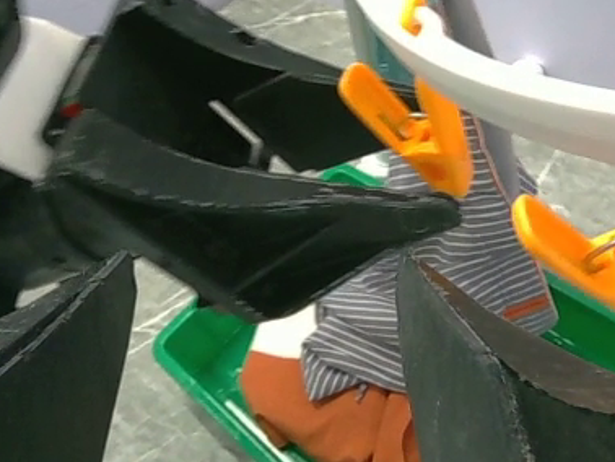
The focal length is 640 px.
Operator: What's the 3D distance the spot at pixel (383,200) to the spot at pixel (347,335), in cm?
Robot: 31.3 centimetres
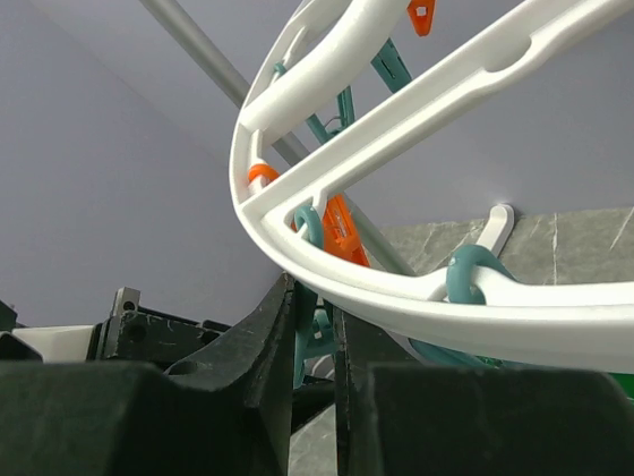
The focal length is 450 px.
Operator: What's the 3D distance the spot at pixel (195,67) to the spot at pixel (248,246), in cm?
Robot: 37.4 centimetres
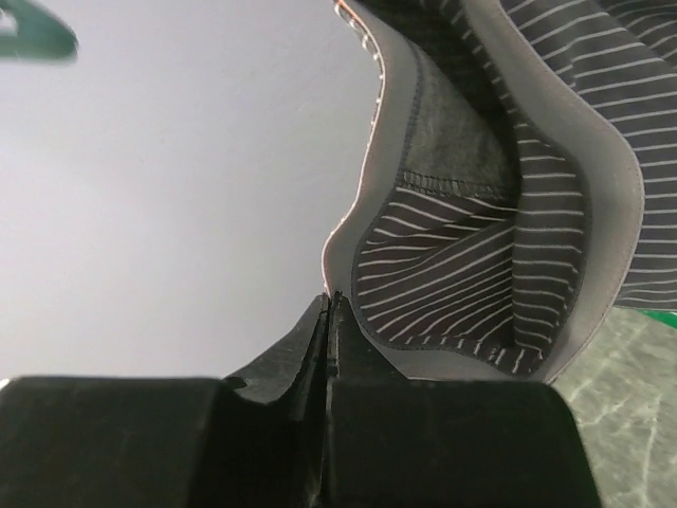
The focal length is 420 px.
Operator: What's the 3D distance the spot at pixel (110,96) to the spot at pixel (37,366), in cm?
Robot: 53.3 centimetres
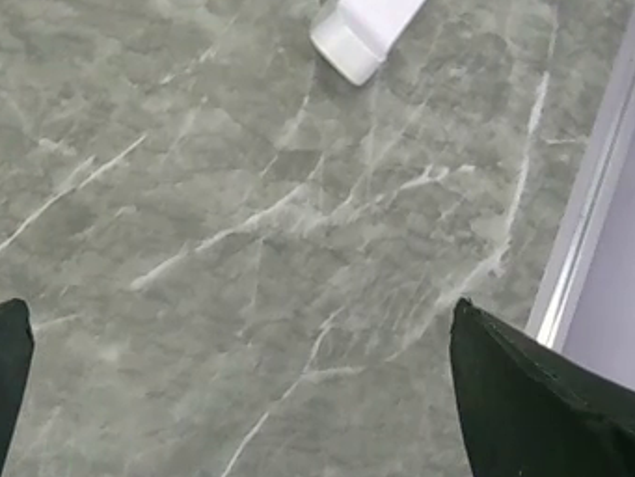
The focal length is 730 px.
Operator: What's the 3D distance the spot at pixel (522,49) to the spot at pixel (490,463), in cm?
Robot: 27.7 centimetres
